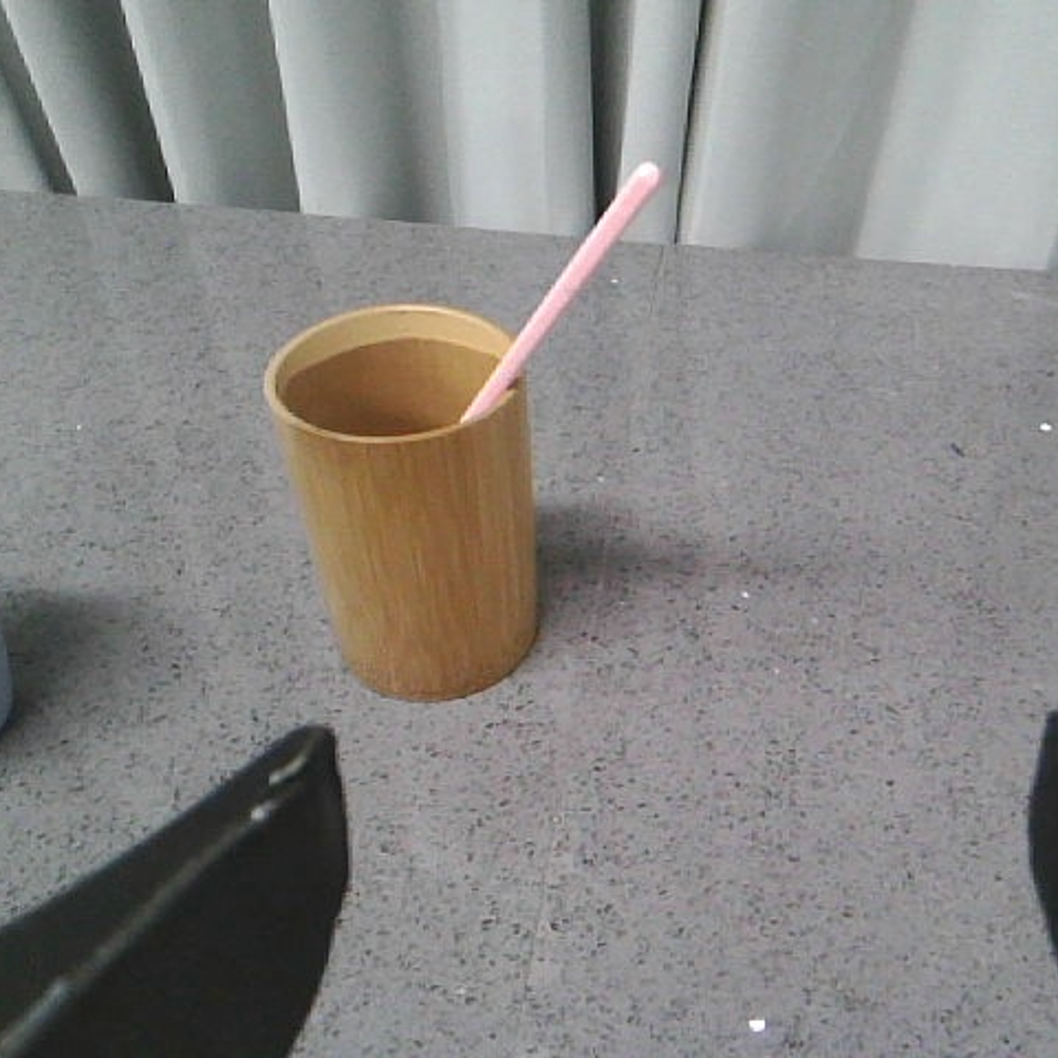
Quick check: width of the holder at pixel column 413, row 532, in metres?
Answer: About 0.076 m.
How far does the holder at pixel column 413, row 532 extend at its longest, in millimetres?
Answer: Around 147 mm long.
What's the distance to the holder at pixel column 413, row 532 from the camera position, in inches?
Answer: Close to 13.9 in.
